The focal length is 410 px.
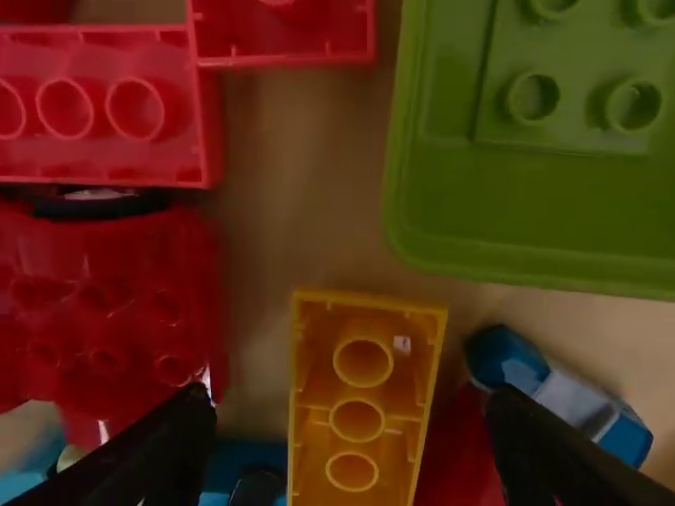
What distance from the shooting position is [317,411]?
102mm

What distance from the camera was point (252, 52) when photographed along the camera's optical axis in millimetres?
77

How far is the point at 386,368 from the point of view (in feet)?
0.306

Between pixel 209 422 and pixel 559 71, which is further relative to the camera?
pixel 209 422

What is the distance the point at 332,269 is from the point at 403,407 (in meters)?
0.038

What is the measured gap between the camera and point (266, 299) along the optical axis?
114 mm

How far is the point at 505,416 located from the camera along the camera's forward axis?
0.279 ft

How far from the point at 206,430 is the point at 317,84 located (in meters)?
0.082

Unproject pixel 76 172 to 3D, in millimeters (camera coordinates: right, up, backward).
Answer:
(-62, 19, -93)

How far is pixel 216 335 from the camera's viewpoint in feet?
0.341

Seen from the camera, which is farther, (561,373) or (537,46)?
(561,373)

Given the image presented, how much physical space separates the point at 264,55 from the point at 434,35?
3.1 cm

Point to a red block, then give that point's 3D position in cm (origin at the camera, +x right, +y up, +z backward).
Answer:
[460, 452], at (2.8, -4.8, -10.1)

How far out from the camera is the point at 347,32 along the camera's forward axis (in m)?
0.072

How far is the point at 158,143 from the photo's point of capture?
0.091 m

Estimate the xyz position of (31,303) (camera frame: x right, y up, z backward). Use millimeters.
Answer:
(-71, -10, -92)

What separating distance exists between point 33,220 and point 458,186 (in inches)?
3.49
